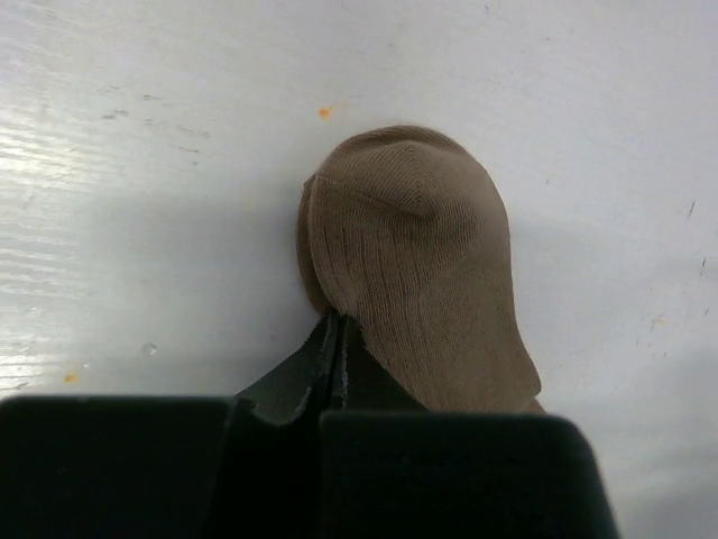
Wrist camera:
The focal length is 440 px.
Q1. Quick one: point (636, 92) nearer the lens than point (535, 473)? Yes or no?
A1. no

Q2. depth from camera for point (701, 206)
[cm]
A2. 23.2 cm

Q3. Let me know how far beyond point (62, 28) point (287, 38) sits along the viewing direction. [cm]
A3. 2.3 cm

Q4. Say which is more distant from the camera: point (231, 160) or point (609, 444).
A4. point (609, 444)

